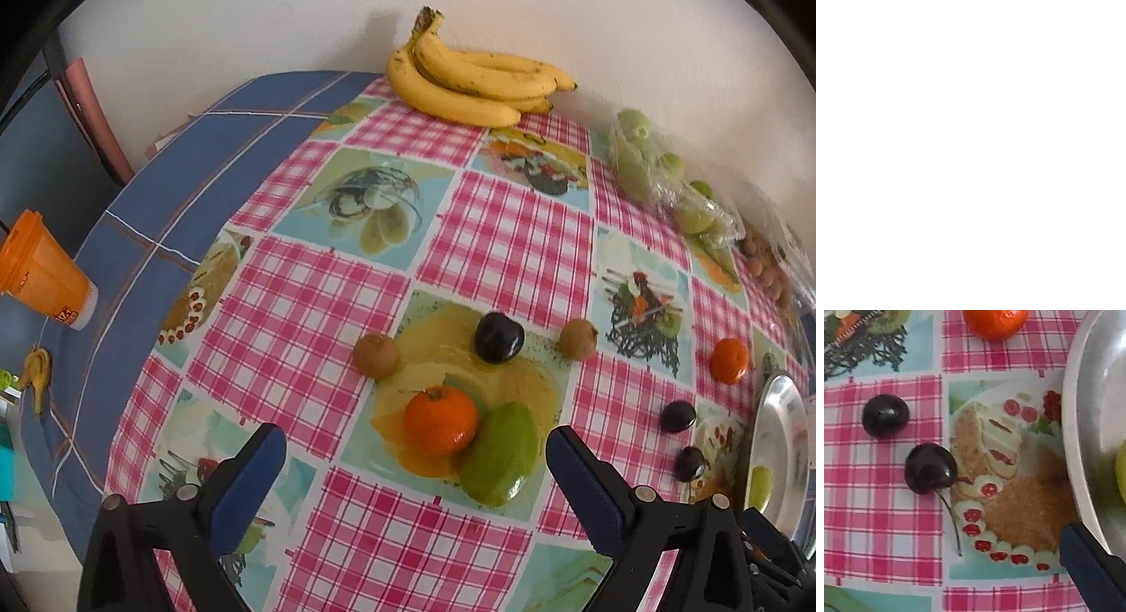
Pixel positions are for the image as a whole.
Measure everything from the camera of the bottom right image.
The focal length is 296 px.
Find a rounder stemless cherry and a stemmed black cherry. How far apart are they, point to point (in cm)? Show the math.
Rounder stemless cherry: pixel (885, 416), depth ≈ 15.7 cm
Stemmed black cherry: pixel (931, 468), depth ≈ 14.7 cm
Difference in the image plane ≈ 3.6 cm
Depth difference = 15.7 − 14.7 = 1.0 cm
Total distance = √(difference in the image plane² + depth difference²) = √(3.6² + 1.0²) = 3.7 cm
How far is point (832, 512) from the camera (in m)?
0.166
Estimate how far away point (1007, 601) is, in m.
0.136
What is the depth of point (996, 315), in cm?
15.3
